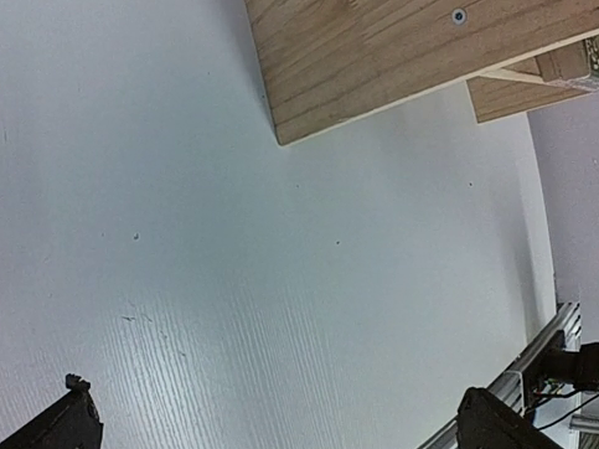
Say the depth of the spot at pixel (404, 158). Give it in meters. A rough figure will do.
Approximately 0.49 meters.

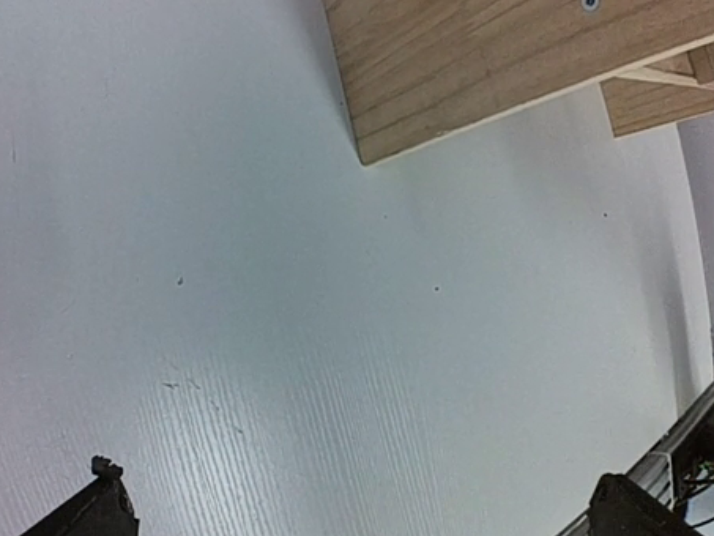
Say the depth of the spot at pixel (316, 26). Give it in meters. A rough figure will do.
Approximately 0.38 meters.

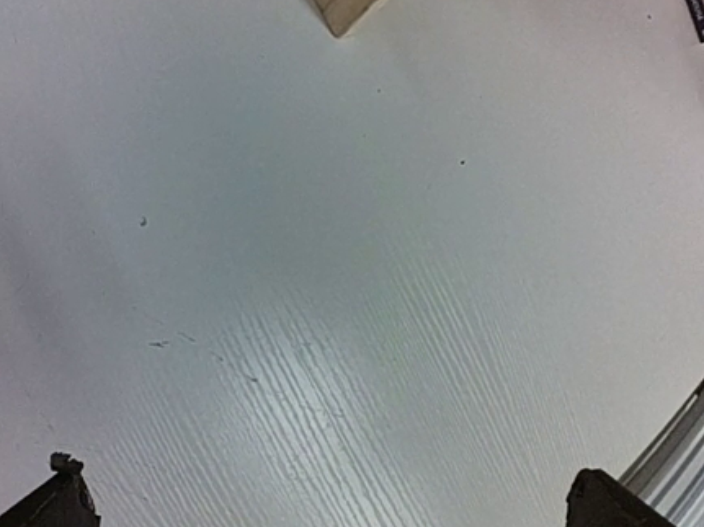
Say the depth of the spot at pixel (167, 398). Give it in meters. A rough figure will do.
Approximately 0.27 meters.

